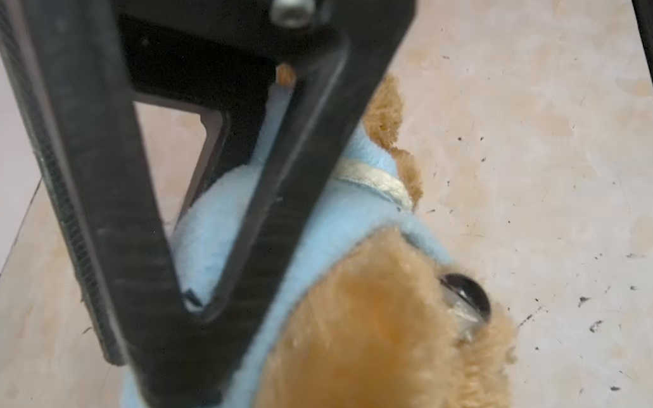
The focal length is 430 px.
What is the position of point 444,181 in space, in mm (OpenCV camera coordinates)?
(88, -16, 323)

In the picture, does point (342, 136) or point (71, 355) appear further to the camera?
point (71, 355)

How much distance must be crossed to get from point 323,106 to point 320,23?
1.2 centimetres

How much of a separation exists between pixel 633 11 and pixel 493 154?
139 mm

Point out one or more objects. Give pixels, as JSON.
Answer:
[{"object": "shirt", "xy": [214, 246]}]

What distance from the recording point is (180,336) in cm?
6.6

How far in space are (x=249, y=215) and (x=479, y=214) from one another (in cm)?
25.6

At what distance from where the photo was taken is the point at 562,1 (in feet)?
1.132

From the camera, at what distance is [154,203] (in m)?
0.061

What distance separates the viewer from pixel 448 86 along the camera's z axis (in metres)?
0.358

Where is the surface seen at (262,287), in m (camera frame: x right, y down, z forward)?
(-0.011, 0.014, 0.073)

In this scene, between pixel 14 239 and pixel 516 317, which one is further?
pixel 14 239

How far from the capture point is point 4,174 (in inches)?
23.82

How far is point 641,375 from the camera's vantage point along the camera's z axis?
22.5 centimetres

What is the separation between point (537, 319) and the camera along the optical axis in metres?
0.257

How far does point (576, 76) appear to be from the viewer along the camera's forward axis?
1.026ft

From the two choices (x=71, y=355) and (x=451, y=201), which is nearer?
(x=451, y=201)

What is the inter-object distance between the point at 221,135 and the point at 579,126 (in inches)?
10.74
